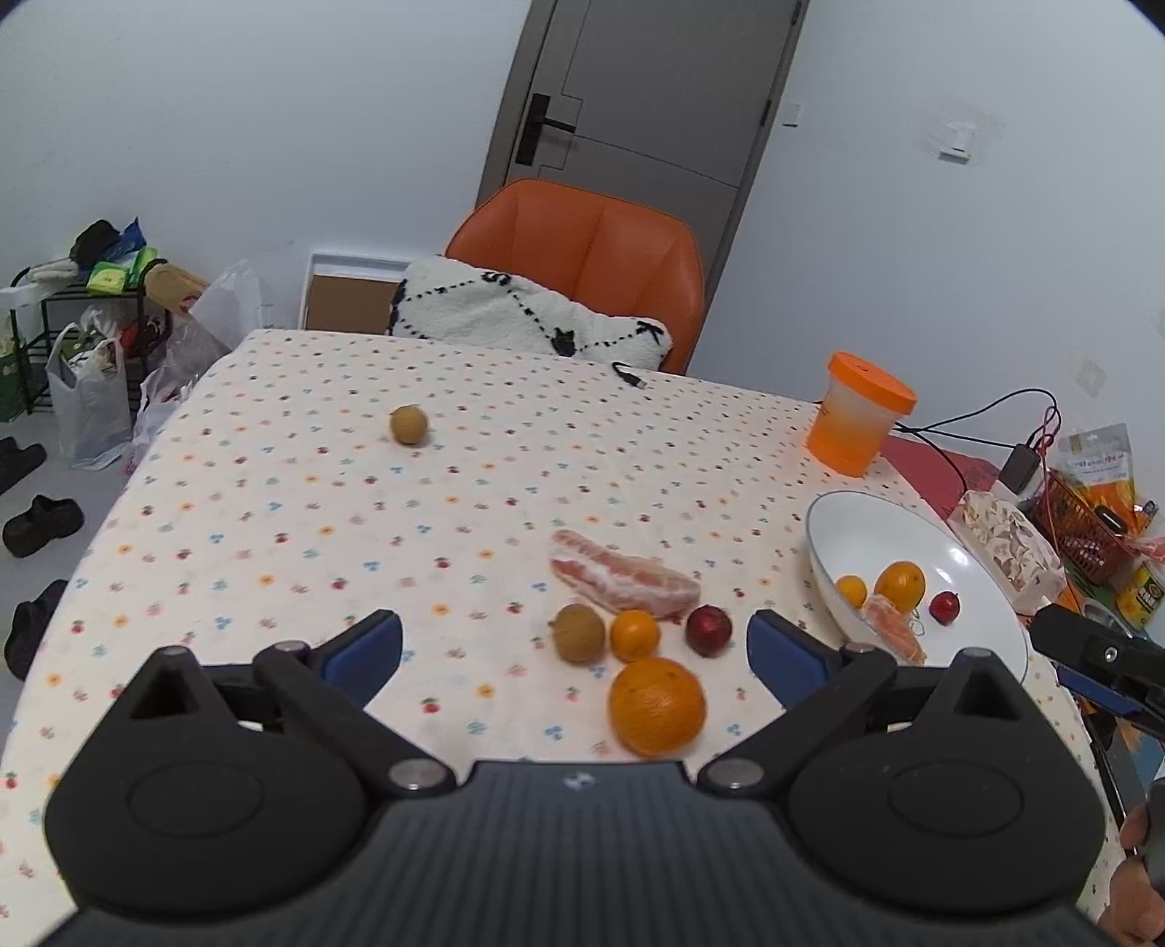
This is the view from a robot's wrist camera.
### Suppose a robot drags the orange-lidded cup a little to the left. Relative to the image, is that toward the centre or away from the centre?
toward the centre

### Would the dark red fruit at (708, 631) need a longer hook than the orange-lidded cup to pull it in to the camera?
no

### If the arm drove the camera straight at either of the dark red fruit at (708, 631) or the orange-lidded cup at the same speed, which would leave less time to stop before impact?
the dark red fruit

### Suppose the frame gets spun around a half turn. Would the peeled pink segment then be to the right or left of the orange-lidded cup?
right

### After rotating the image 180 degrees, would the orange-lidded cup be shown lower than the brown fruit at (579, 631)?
yes

